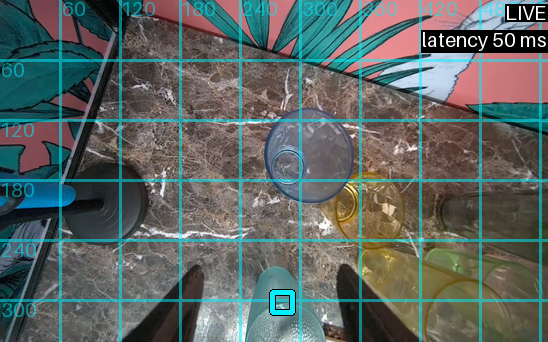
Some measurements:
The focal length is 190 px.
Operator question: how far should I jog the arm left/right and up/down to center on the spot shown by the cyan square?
0.015 metres to the right, then 0.112 metres down
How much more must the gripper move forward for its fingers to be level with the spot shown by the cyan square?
0.052 metres
